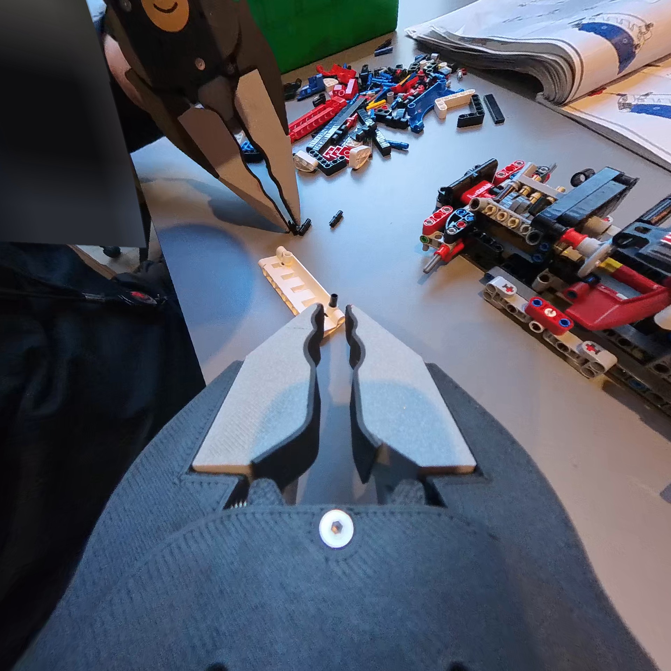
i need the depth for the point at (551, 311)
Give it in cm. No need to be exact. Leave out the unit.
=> 15
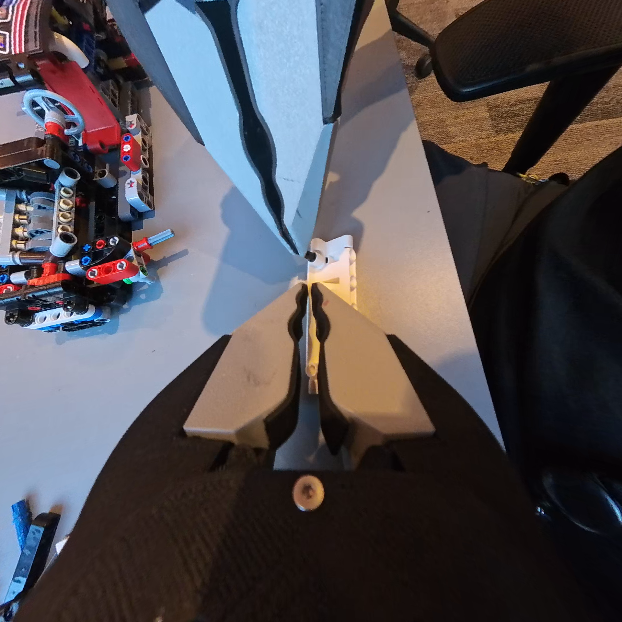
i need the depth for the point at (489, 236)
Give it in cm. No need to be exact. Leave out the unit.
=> 25
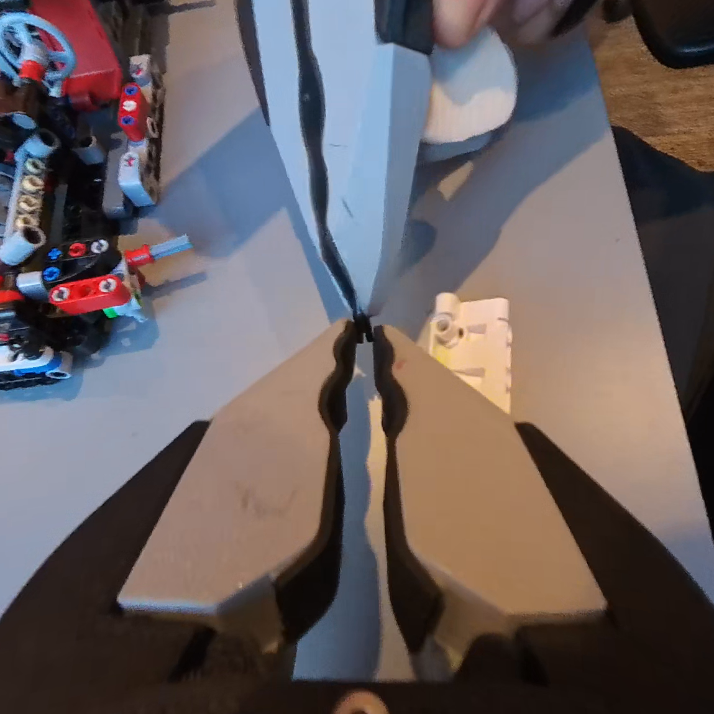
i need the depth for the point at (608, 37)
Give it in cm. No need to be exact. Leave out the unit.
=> 114
